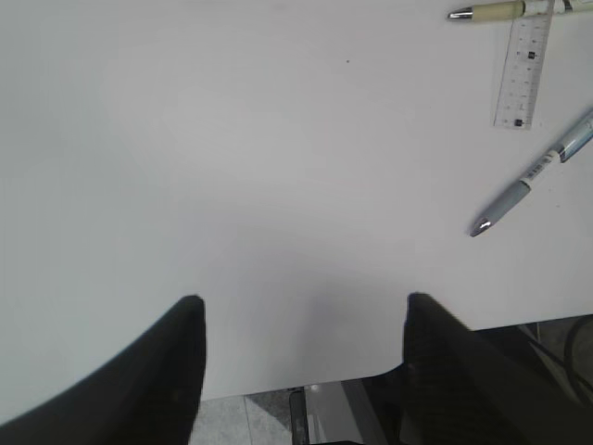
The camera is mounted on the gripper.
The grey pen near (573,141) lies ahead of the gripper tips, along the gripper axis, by 0.25 m.
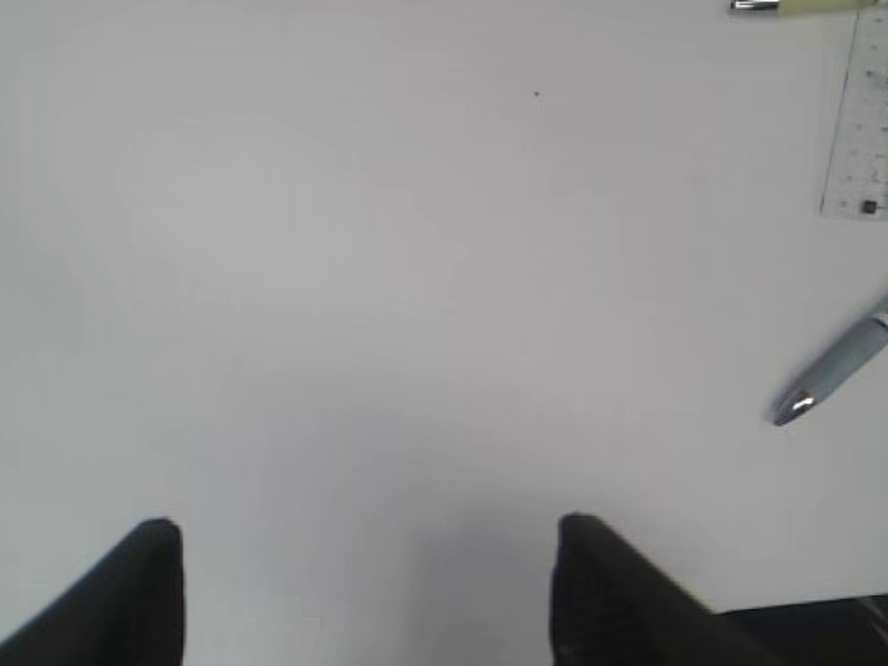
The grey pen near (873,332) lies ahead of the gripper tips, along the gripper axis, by 0.22 m.
